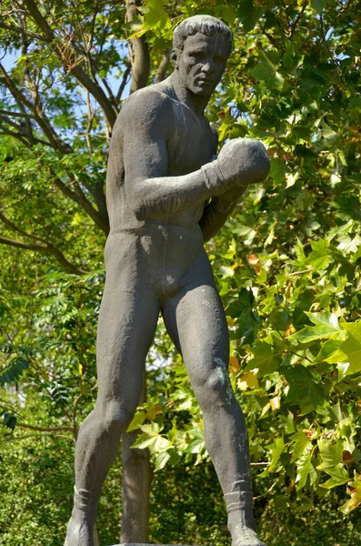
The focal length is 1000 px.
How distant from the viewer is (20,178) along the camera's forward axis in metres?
12.5

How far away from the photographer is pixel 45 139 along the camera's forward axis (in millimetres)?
16375

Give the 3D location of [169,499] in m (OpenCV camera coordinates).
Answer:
(-0.16, 3.24, 14.38)

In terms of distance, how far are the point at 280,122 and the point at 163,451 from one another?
10.3 feet

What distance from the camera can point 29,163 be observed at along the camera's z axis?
11.5 metres

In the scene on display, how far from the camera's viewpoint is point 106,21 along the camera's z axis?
1337 cm

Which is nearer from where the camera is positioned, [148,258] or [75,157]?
[148,258]

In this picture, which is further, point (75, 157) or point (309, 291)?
point (75, 157)

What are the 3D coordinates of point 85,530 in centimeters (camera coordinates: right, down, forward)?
(-44, 121, 471)

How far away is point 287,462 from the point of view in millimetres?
8164

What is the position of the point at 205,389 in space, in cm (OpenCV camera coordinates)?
(11, 53, 459)

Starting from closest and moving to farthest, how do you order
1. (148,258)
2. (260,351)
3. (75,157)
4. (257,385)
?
(148,258) < (260,351) < (257,385) < (75,157)

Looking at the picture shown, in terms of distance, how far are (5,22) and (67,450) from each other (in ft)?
20.6

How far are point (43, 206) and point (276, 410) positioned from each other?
810 centimetres

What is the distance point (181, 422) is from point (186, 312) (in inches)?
353

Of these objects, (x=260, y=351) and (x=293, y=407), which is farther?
(x=293, y=407)

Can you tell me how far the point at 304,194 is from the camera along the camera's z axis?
8.67m

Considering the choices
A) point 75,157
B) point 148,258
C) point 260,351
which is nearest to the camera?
point 148,258

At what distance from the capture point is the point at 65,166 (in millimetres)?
11531

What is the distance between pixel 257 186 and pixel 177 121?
16.3ft

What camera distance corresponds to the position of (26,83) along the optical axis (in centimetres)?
1209

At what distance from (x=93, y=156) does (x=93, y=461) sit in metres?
7.02

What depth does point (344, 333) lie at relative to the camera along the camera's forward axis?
5.53 m
